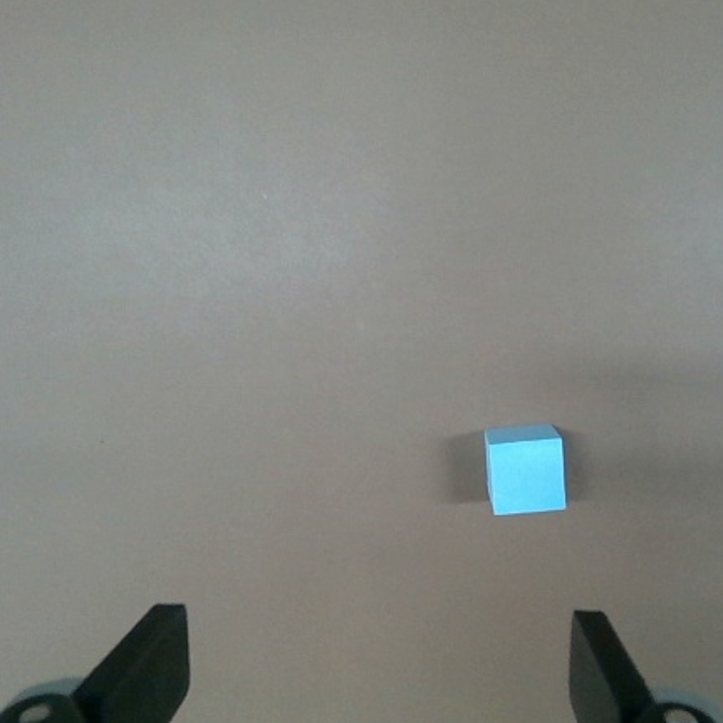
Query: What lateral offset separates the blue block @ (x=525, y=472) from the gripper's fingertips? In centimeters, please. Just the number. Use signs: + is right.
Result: 9.7
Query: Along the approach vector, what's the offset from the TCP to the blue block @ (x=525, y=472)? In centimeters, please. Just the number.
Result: 37.7
